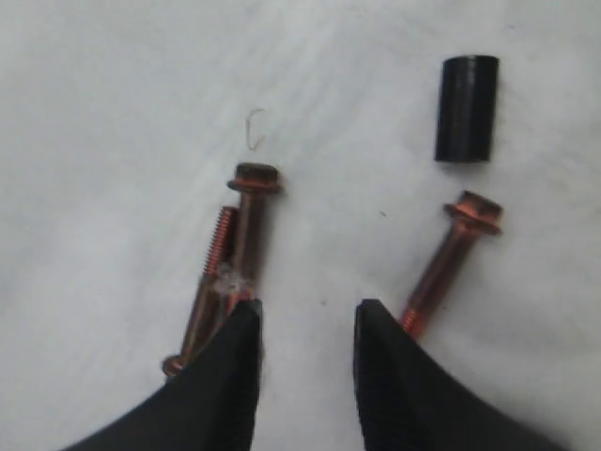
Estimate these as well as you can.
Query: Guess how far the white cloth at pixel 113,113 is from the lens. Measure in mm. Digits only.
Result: 183
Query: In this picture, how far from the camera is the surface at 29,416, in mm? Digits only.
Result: 209
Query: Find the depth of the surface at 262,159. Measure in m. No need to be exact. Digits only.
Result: 0.17
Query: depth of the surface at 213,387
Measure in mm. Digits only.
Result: 77
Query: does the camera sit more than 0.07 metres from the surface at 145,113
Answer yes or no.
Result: Yes.
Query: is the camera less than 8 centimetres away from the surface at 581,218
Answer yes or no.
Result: No.
